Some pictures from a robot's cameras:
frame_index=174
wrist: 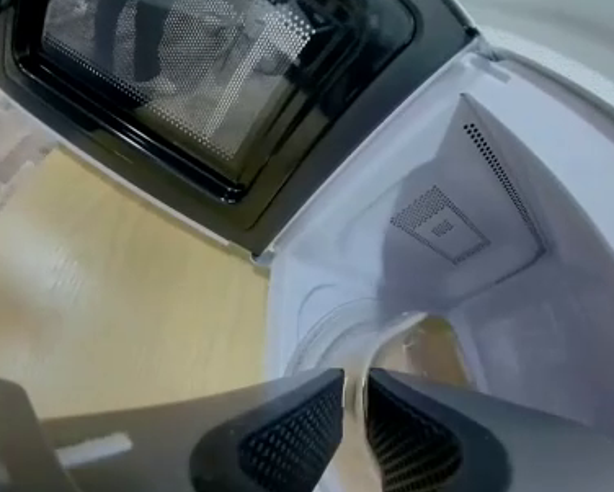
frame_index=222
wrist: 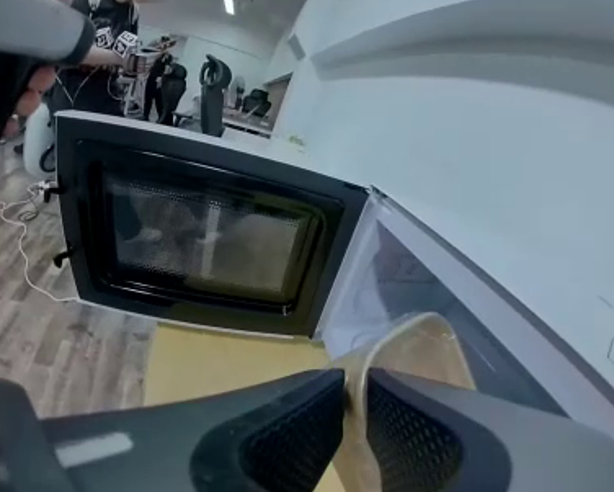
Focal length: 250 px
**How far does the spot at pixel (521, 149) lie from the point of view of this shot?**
40.8 cm

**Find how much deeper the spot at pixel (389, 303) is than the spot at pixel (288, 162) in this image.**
13.9 cm

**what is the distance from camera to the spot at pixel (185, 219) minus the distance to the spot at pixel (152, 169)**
4.1 cm

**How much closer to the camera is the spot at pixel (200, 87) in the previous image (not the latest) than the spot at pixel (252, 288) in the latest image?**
17.7 cm

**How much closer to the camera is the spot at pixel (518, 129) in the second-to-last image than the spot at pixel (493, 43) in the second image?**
41.0 cm

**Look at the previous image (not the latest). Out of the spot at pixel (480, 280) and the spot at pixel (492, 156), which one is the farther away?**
the spot at pixel (480, 280)

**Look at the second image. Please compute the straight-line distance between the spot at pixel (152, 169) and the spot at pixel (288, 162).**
13.5 cm

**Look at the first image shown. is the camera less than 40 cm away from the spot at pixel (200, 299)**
yes

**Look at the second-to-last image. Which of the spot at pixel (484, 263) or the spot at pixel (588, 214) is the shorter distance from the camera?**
the spot at pixel (588, 214)

